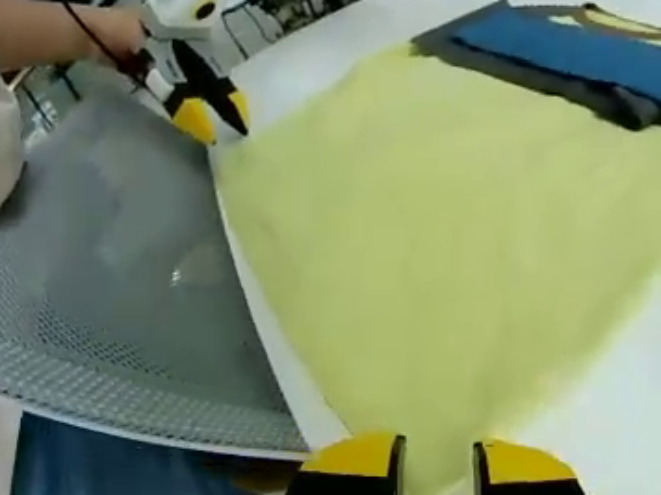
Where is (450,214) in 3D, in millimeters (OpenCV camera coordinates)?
(62, -18, 199)

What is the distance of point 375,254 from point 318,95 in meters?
0.249

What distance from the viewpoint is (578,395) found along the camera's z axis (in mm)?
115

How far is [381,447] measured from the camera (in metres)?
0.092

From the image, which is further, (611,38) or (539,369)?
(611,38)

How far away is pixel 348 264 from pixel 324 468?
5.25 inches

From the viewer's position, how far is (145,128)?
0.393m

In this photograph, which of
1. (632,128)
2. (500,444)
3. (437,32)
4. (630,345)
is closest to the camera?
(500,444)

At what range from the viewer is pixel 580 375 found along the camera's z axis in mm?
118

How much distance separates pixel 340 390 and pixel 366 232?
0.298ft

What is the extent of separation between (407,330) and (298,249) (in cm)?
9.6

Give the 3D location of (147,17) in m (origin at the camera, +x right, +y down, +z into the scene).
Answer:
(-0.197, -0.221, 0.312)

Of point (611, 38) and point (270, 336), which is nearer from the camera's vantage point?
point (270, 336)

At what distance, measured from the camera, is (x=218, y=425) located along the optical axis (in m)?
0.148

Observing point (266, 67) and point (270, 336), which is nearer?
point (270, 336)

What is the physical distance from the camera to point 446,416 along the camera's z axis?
13.4 centimetres

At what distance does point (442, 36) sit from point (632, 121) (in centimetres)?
23.4

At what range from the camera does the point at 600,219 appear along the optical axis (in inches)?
6.00

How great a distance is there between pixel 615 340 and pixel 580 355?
1.6 cm

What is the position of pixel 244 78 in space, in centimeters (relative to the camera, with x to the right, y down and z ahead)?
(-15.6, -27.6, 60.4)

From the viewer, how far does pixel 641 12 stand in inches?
10.99

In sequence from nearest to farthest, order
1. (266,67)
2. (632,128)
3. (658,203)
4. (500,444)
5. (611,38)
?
(500,444) → (658,203) → (632,128) → (611,38) → (266,67)

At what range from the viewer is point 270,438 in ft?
0.524
